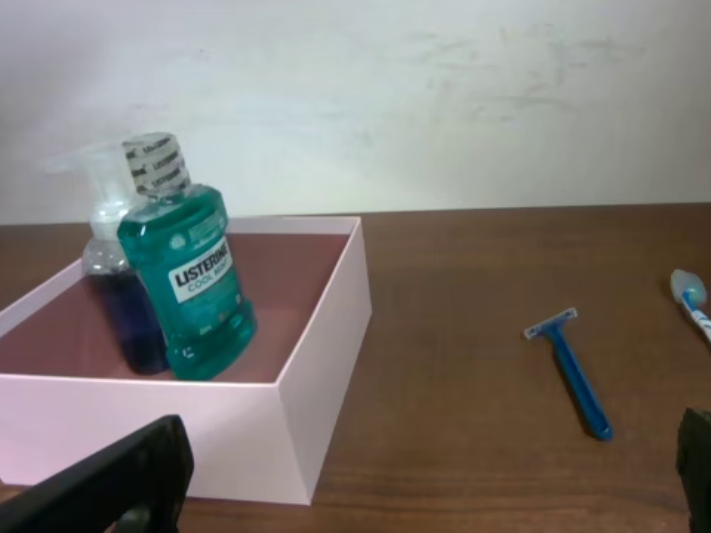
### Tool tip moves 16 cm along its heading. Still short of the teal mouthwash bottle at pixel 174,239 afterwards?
yep

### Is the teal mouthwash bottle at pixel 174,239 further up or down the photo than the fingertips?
up

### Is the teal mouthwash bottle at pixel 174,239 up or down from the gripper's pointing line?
down

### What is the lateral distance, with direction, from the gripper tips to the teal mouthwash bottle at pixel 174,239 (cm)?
15.7 cm left

